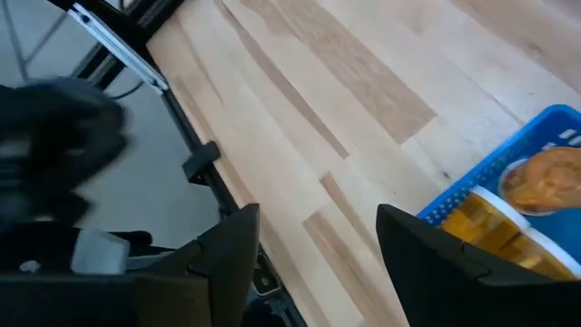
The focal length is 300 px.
Operator: Is the blue slotted plastic basket at (554,130) sitting left or right of the fingertips?
Robot: right
Operator: Tell me the up/down offset of the blue slotted plastic basket at (554,130) relative to the end effector's line of sight in the wrist image. In centimetres, please.
Robot: up: 0.5 cm
Operator: Looking down the gripper's axis, how far ahead of the tips is the blue slotted plastic basket at (554,130)? In centimetres, please.
Robot: 11.5 cm
